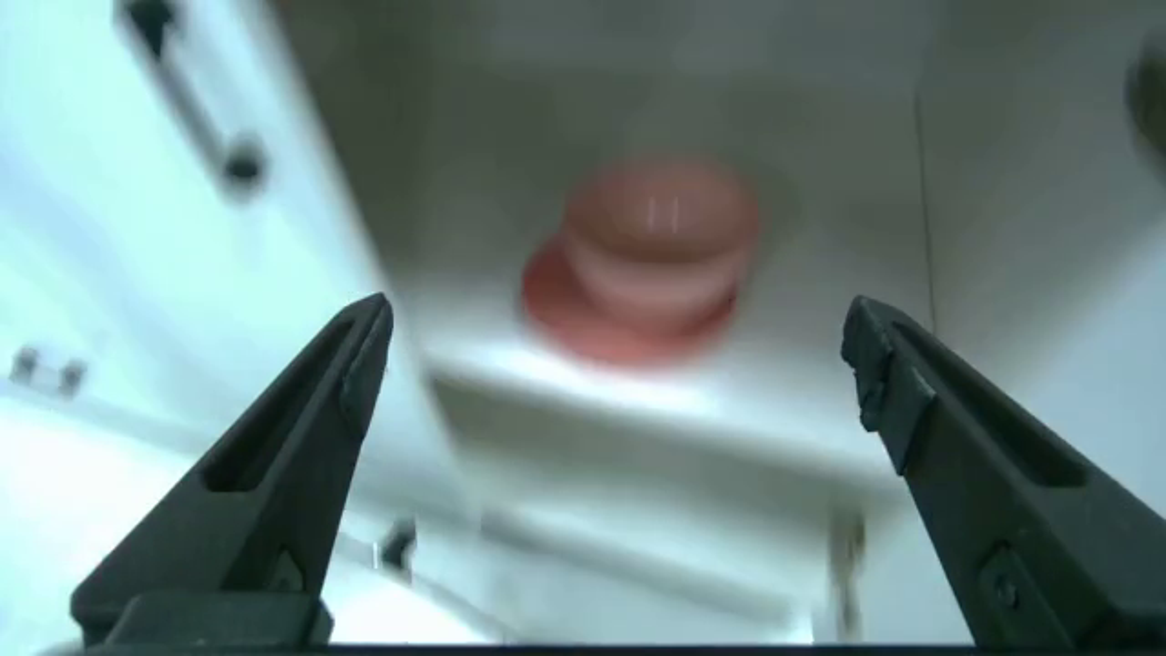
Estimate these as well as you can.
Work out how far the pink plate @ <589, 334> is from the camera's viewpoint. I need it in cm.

The depth is 40.8 centimetres.

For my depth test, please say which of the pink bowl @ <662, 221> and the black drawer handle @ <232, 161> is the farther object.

It's the pink bowl.

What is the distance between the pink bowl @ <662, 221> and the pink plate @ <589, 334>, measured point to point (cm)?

They're about 10.4 centimetres apart.

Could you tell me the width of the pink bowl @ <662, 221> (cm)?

The pink bowl @ <662, 221>: about 12.3 centimetres.

